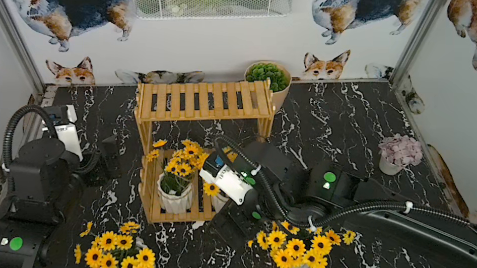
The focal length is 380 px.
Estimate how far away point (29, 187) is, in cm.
46.3
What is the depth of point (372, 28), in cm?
113.2
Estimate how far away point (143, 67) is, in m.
1.24
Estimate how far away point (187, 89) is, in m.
0.84
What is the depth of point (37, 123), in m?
1.18
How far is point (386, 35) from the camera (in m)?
1.15
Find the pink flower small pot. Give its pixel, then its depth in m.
(399, 151), 0.951 m
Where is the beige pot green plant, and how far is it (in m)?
(279, 77), 1.113 m
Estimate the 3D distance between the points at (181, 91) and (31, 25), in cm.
55.9
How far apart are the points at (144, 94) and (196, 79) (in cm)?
45.6
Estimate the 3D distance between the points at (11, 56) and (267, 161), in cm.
92.3
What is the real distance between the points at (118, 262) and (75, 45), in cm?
68.6
